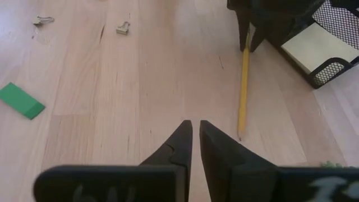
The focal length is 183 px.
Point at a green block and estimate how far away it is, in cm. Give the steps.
Location: (22, 101)
Edge pixels: (15, 109), (26, 92)
Size in pixels = sqrt((26 - 15)^2 + (109 - 92)^2) = 20 px
Physical size: about 2.1 cm
Distance from the camera = focal length * physical size / size in pixels = 183 * 2.1 / 20 = 19.2 cm
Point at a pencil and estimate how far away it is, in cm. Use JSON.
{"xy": [242, 84], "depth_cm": 24.3}
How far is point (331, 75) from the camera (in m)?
0.232
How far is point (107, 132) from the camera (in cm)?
19.6
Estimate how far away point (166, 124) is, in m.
0.207
